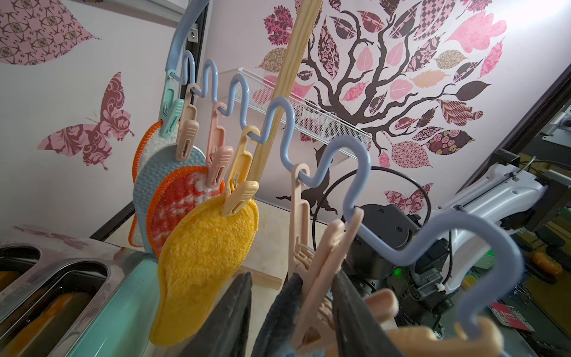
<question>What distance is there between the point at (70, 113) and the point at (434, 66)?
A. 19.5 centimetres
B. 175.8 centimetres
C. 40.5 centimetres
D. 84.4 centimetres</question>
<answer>D. 84.4 centimetres</answer>
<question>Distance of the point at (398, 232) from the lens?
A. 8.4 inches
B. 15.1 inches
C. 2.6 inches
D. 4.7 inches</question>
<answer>A. 8.4 inches</answer>
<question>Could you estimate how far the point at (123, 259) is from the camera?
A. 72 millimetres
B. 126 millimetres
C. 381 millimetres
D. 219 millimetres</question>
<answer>D. 219 millimetres</answer>
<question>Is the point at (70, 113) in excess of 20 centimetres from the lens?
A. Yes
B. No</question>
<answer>A. Yes</answer>
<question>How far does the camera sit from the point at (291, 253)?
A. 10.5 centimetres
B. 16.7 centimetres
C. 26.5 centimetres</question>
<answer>A. 10.5 centimetres</answer>
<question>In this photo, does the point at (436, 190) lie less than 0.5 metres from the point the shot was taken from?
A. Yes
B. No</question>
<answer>B. No</answer>
